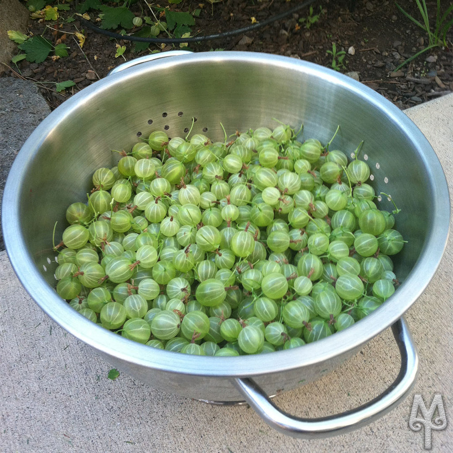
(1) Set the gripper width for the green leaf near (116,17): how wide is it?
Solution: Something like 3.0 centimeters.
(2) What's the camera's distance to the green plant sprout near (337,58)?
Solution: 61.7 centimeters from the camera.
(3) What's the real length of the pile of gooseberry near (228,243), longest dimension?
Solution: I make the pile of gooseberry near (228,243) about 20.3 centimeters.
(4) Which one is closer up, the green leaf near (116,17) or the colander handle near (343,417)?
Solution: The colander handle is closest.
